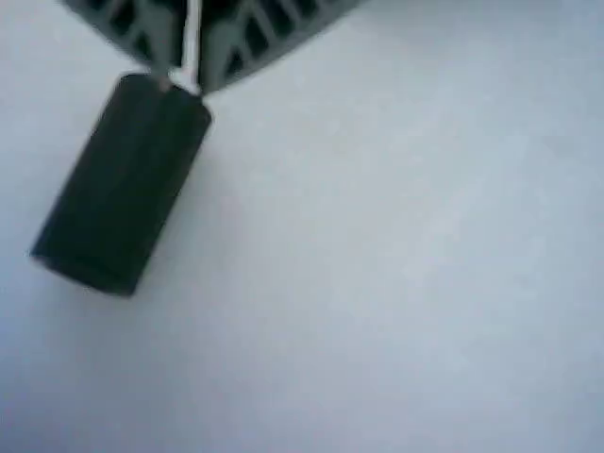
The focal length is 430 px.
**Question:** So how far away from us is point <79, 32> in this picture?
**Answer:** 18.7 cm

